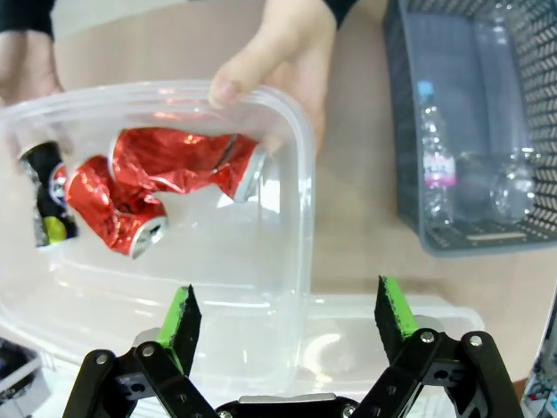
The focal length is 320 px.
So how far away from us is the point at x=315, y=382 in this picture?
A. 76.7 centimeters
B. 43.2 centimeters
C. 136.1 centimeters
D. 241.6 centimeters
B
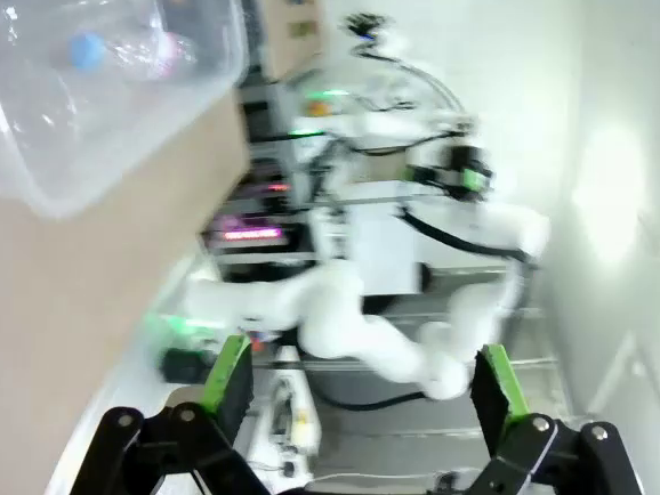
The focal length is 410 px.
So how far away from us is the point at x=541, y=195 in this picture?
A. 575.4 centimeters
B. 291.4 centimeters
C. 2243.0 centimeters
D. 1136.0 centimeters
B
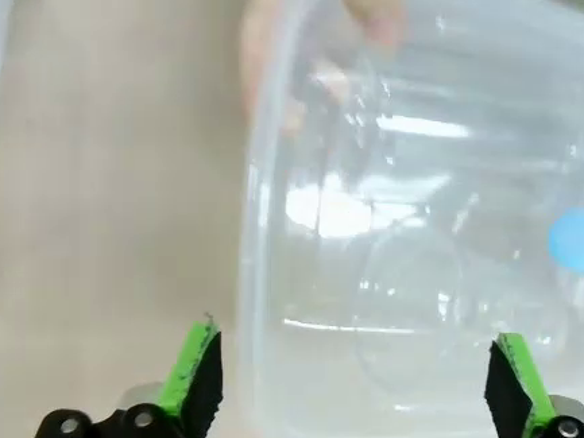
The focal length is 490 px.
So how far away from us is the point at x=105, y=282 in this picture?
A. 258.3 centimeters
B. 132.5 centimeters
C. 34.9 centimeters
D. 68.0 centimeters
C
